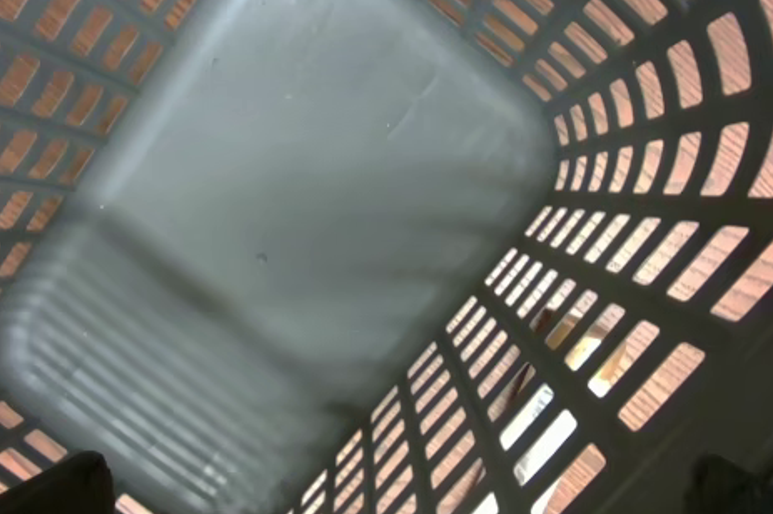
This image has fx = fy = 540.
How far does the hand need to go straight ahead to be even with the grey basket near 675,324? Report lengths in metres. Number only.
0.063

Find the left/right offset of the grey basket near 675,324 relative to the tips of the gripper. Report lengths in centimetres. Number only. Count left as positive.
-8.2

